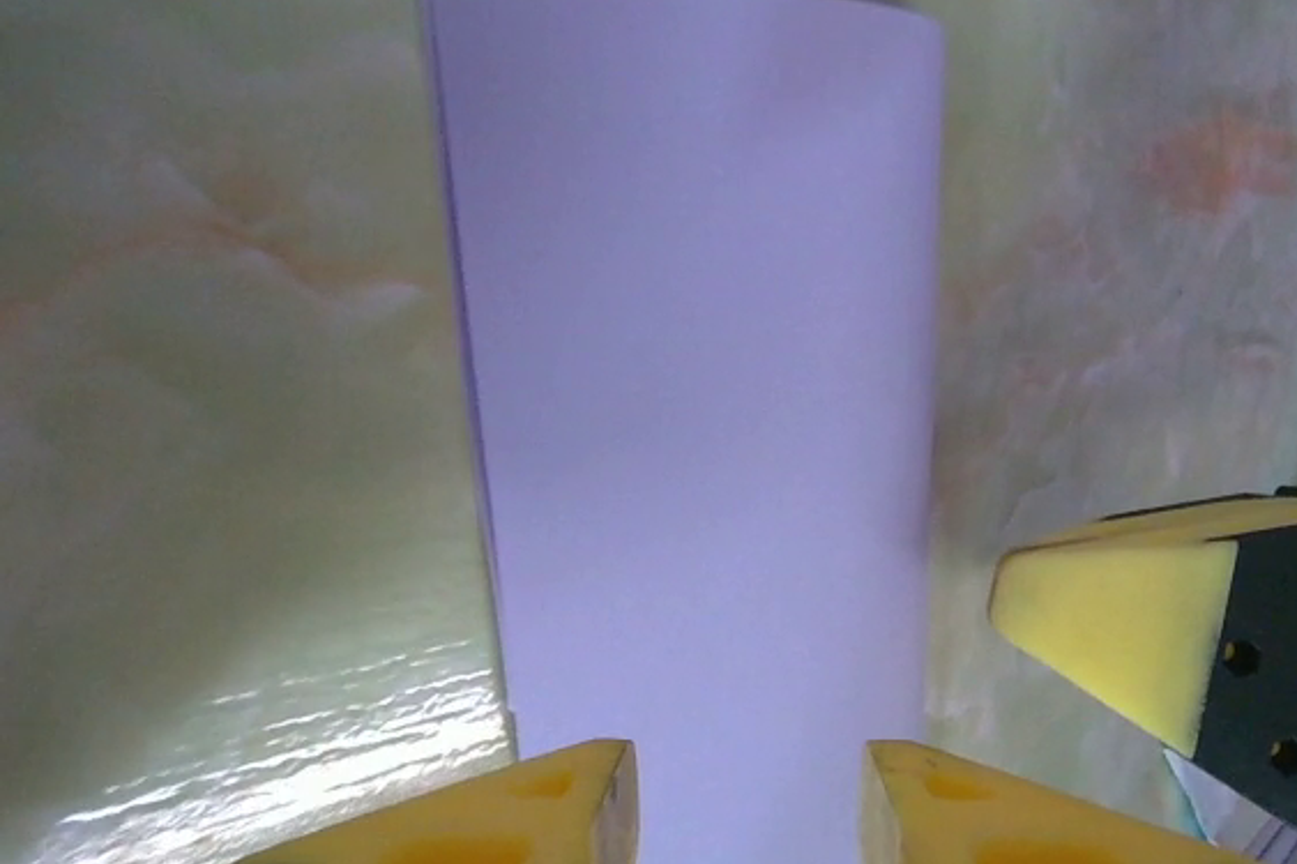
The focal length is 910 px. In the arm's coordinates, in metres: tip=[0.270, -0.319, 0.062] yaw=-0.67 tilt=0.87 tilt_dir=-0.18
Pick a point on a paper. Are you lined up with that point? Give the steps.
Paper: pixel (692, 353)
Where the gripper would land if lowered vertically: (509, 620)
Offset right in the image: about 0.033 m
Offset up in the image: about 0.037 m
Image right, in the arm's axes = (cos(yaw), sin(yaw)) = (cos(-0.67), sin(-0.67)) = (0.784, -0.621)
Image up, in the arm's axes = (-sin(yaw), cos(yaw)) = (0.621, 0.784)
Move = offset right * image right + offset up * image up = 0.033 * (0.784, -0.621) + 0.037 * (0.621, 0.784) = (0.049, 0.009) m
New position = tip + move = (0.270, -0.319) + (0.049, 0.009) = (0.319, -0.310) m
Length of the move = sqrt(0.049^2 + 0.009^2) = 0.050 m
Lined up (within 0.02 m)? 0.050 >= 0.02, so no
